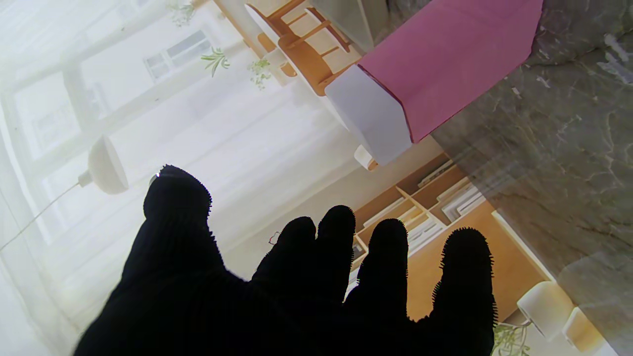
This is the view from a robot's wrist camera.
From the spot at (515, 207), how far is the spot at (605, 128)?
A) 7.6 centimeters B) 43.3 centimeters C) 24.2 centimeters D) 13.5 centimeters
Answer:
C
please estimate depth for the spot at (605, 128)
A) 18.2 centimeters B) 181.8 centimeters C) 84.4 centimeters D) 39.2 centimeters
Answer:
A
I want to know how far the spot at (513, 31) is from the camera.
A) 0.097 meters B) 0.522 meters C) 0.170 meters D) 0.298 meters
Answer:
C
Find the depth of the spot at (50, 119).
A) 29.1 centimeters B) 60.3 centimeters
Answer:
B
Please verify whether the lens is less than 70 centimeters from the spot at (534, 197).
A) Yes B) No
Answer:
A
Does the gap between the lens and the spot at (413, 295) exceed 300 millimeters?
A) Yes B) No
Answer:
A
